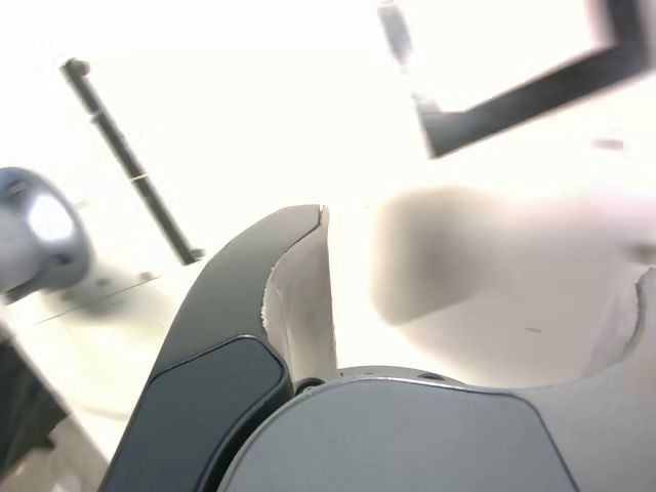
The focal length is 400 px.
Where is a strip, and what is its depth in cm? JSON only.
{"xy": [128, 158], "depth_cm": 26.5}
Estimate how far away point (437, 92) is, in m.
0.18
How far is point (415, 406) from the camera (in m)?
0.06
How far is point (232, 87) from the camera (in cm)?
22.0
